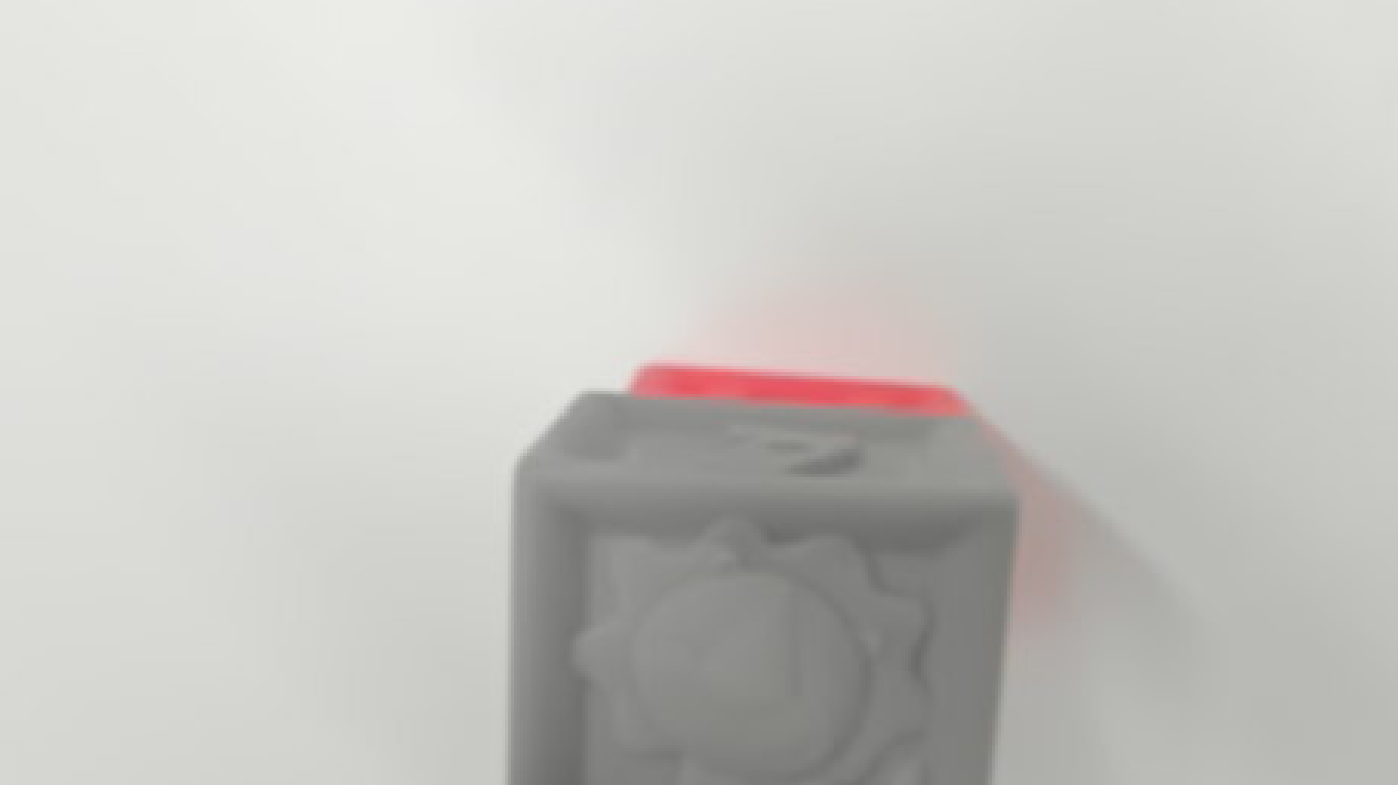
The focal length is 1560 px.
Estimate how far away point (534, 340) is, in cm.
26.5
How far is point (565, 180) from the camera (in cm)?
25.8
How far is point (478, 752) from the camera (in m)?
0.286
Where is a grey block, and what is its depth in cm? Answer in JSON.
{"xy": [765, 589], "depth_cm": 16.9}
